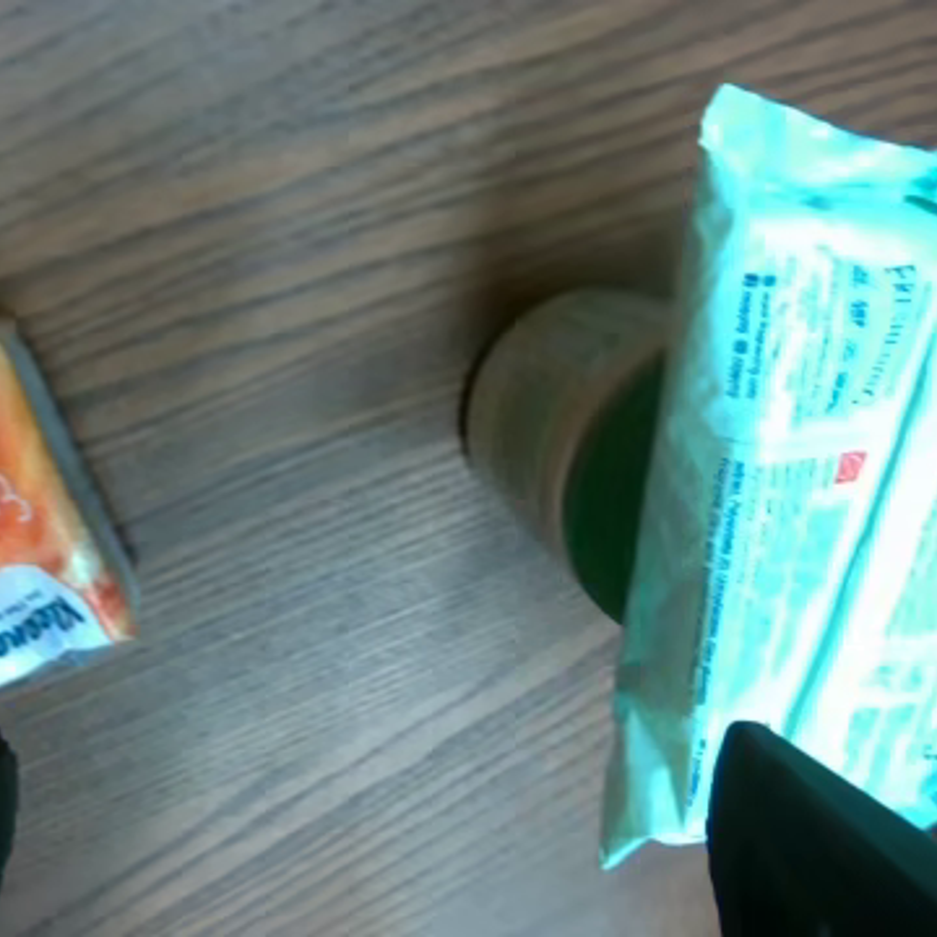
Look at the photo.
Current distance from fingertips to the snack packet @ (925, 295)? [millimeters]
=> Roughly 98 millimeters
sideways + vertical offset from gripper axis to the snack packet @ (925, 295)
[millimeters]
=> 78 millimeters right; 44 millimeters up
